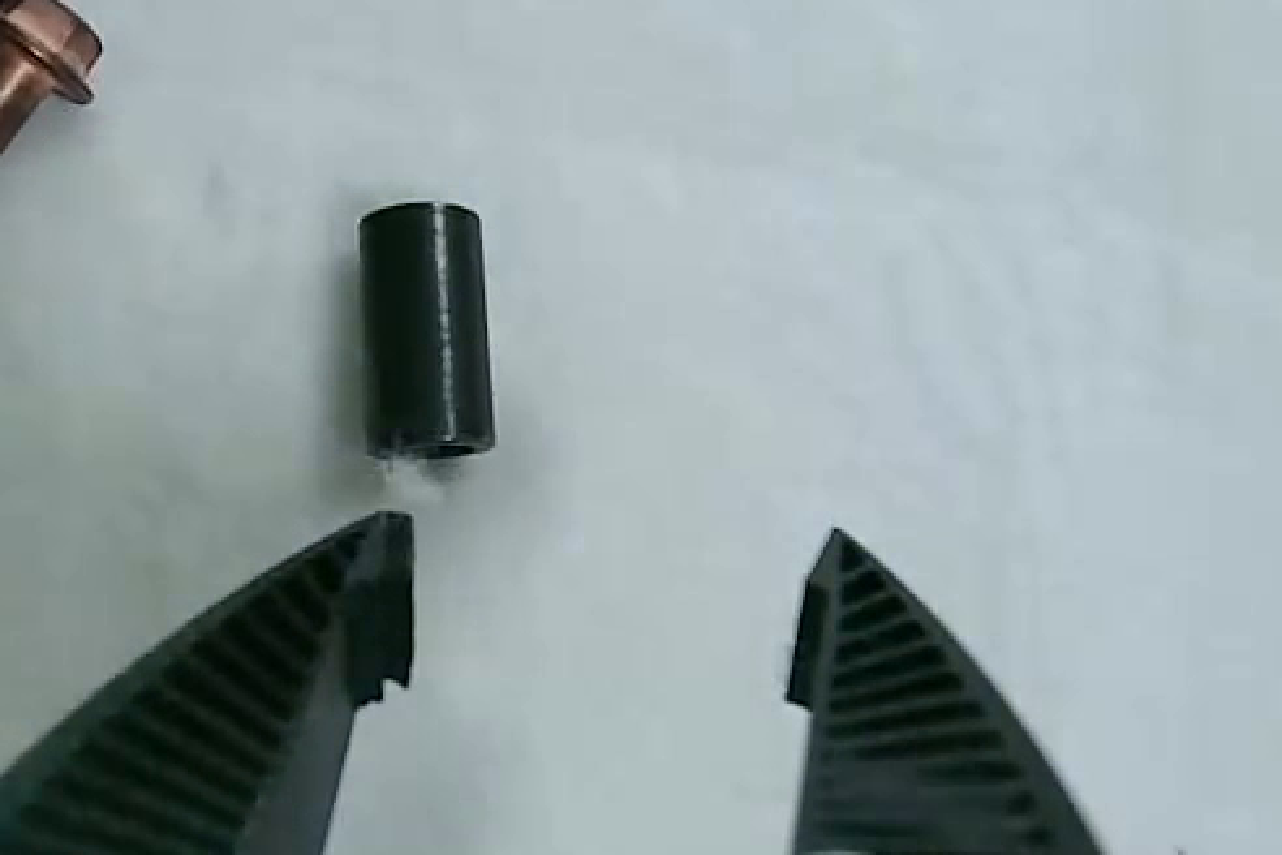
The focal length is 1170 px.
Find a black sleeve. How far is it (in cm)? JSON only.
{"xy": [423, 334], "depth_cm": 15.9}
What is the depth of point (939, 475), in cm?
17.6
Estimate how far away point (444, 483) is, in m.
0.171
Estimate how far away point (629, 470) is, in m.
0.173
